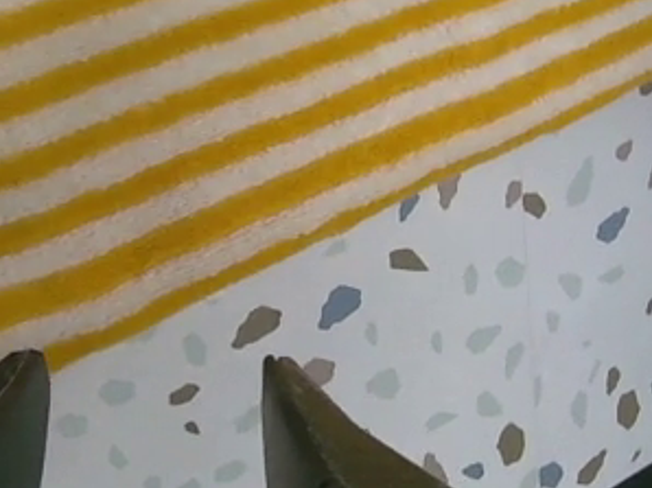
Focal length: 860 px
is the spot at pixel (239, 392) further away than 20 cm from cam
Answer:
Yes.
